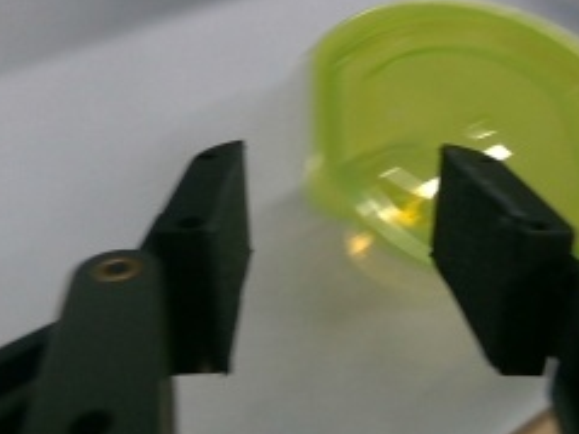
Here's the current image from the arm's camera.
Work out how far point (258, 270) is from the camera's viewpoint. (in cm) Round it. I'd say 19 centimeters.
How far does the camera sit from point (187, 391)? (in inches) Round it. It's roughly 7 inches from the lens.
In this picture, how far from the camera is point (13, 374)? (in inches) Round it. About 3 inches.
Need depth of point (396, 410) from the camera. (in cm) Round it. Around 17 centimeters.
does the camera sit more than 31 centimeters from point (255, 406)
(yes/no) no
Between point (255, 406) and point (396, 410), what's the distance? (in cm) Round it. Around 4 centimeters, point to point.
